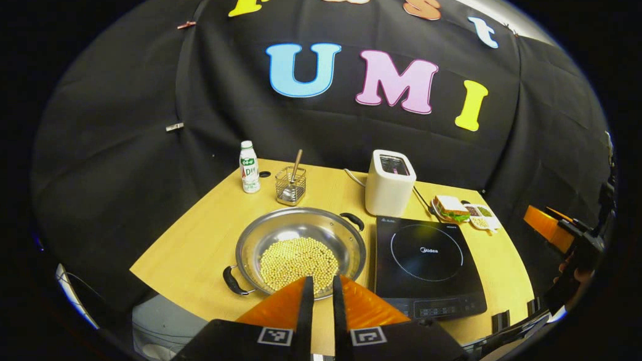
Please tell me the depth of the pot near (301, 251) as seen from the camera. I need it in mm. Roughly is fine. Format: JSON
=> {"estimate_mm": 450}
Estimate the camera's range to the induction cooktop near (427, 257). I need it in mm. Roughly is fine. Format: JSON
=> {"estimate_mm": 369}
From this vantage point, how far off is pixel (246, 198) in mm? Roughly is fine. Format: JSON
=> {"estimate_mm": 645}
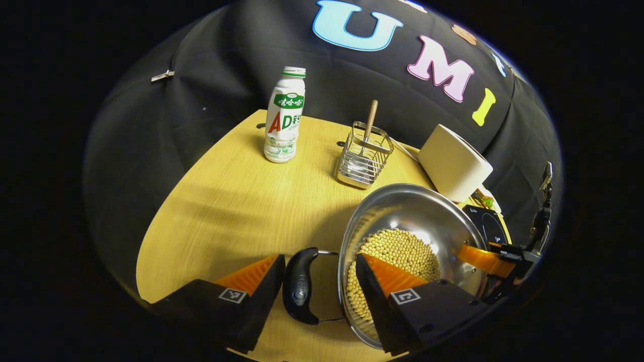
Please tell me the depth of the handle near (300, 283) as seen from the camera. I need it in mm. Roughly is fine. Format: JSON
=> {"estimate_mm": 99}
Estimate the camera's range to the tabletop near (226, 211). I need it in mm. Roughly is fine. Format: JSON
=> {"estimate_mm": 187}
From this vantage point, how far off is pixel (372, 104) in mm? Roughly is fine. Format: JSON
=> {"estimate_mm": 292}
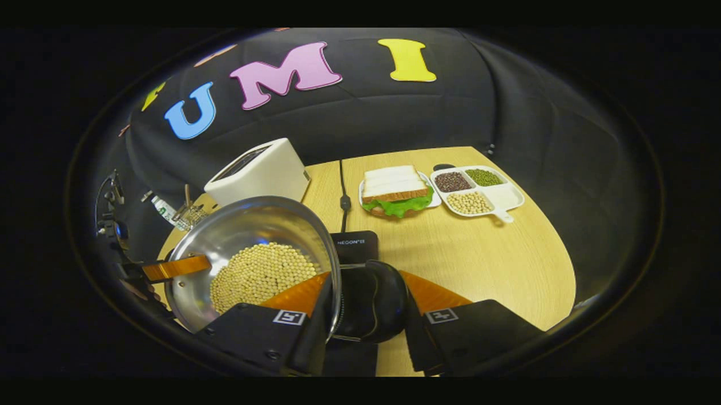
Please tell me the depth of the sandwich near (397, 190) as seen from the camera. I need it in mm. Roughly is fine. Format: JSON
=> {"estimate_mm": 247}
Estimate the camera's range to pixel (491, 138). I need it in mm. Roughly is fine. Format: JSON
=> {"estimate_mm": 562}
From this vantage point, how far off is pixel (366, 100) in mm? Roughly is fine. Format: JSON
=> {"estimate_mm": 496}
